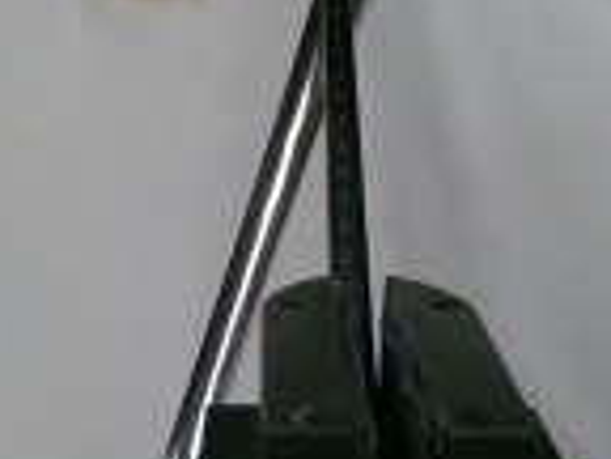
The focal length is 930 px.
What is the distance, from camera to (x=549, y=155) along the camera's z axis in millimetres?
176

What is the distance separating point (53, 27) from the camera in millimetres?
201

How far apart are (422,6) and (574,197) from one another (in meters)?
0.06

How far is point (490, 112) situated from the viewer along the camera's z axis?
0.18m

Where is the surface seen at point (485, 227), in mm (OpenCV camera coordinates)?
(32, 0, 168)

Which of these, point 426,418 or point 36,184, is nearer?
point 426,418

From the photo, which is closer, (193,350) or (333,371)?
(333,371)

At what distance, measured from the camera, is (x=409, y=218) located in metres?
0.17

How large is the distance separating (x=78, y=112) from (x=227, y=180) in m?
0.04

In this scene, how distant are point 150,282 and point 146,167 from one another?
0.085ft

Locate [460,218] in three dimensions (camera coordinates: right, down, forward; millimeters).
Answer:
(28, -2, 169)

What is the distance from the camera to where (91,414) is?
152 mm

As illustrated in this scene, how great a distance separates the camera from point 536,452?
0.239 feet

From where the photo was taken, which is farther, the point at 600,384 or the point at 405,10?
the point at 405,10

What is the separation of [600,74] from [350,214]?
0.09 m

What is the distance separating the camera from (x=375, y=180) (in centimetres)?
17.5

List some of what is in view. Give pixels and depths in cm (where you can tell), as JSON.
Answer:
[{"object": "metal spoon", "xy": [256, 248], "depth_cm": 16.8}, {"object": "thin black chopstick", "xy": [337, 74]}]

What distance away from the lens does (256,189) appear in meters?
0.17
